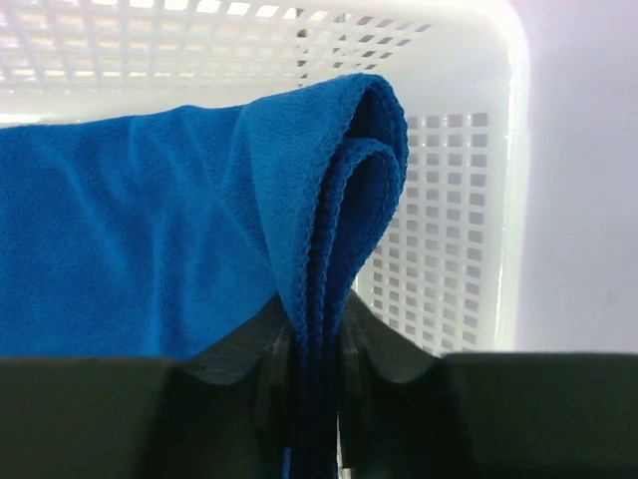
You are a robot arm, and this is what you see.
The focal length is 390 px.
- depth at pixel (609, 30) (m): 0.149
- distance from pixel (437, 91) to pixel (382, 35) (m): 0.049
- pixel (146, 80) camera distance (m): 0.189
